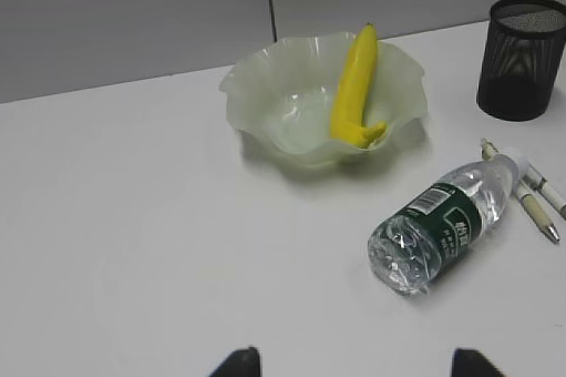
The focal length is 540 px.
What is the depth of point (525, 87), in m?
0.57
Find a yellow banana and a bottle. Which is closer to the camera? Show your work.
Yellow banana: at (357, 79), depth ~ 57.6 cm
Bottle: at (425, 236), depth ~ 40.8 cm
Depths: 40.8 < 57.6
Closer: bottle
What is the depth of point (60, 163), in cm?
57.1
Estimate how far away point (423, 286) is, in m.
0.45
